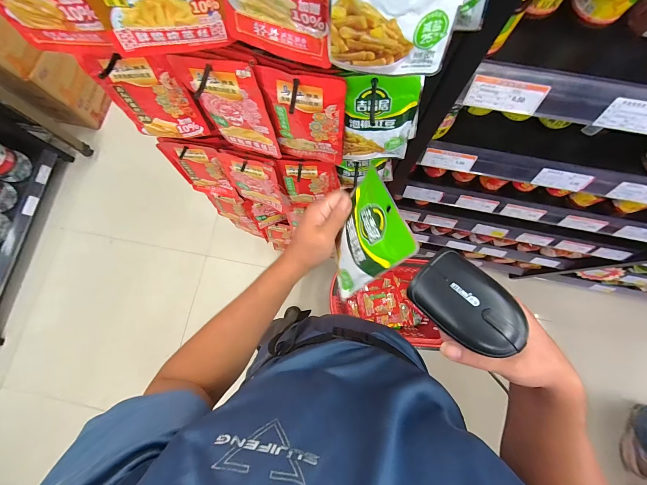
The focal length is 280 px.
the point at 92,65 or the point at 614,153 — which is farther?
the point at 614,153

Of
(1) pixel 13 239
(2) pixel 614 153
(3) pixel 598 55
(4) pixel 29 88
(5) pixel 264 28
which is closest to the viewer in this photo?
(5) pixel 264 28

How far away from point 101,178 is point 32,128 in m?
0.38

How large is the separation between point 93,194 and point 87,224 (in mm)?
174

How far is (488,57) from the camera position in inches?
14.05

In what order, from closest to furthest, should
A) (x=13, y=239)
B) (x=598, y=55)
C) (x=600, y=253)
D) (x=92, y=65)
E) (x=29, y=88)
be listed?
(x=92, y=65)
(x=598, y=55)
(x=600, y=253)
(x=29, y=88)
(x=13, y=239)

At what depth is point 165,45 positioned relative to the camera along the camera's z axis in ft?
0.96

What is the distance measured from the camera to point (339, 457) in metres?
0.20

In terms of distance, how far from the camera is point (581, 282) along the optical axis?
127.1cm

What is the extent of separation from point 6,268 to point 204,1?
1727mm

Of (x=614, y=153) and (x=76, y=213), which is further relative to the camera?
(x=76, y=213)

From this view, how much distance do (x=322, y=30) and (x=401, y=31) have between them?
76 mm

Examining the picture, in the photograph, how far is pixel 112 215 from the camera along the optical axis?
169.3 centimetres

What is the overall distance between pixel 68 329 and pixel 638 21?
7.296ft

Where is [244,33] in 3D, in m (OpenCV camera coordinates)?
(-0.084, -0.220, 0.292)

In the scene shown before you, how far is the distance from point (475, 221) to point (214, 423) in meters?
0.86

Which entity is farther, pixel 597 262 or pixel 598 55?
pixel 597 262

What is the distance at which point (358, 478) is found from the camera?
0.616ft

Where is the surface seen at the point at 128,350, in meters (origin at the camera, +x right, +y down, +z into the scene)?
(-1.084, 0.601, 1.541)

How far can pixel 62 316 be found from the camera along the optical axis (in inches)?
57.88

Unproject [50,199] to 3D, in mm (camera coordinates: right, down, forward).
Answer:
(-1376, -215, 1400)

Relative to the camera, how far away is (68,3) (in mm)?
251

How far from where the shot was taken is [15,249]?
1.31 meters
